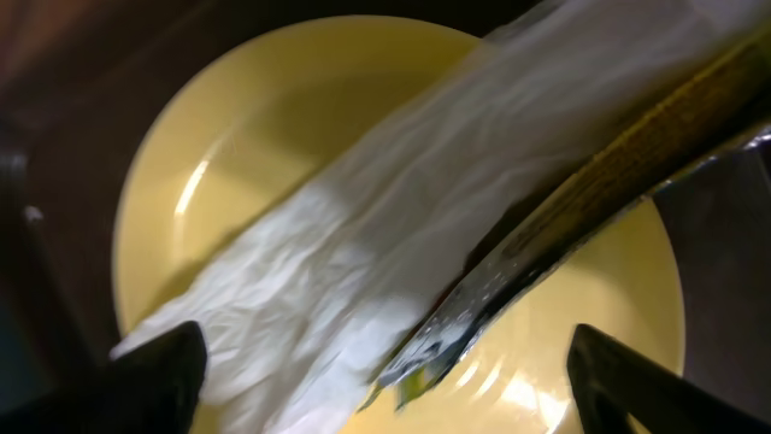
distance, fingertips to the white napkin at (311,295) - 58 mm
shift to point the jaws at the plate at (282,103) - left 35 mm and up 50 mm
the plate depth (from camera) - 136 mm
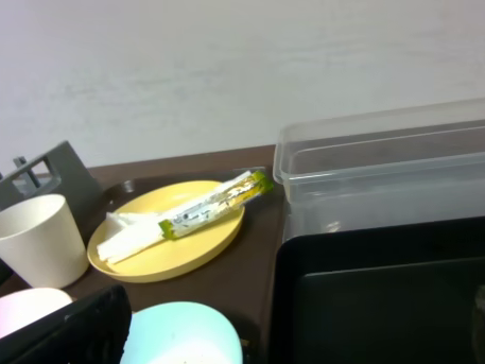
distance, fingertips to the plate at (174,256) - 320 mm
